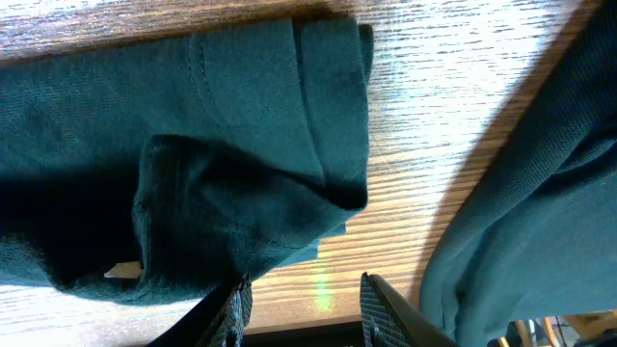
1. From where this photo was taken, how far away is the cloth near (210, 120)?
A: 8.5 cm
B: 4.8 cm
A
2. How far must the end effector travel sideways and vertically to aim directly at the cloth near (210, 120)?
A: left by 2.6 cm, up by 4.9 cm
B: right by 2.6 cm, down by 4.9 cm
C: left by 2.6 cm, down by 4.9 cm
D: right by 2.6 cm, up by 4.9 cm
A
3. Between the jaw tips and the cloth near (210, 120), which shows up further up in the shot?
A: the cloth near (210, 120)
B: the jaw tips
A
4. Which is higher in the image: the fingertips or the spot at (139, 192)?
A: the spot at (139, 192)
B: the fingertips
A
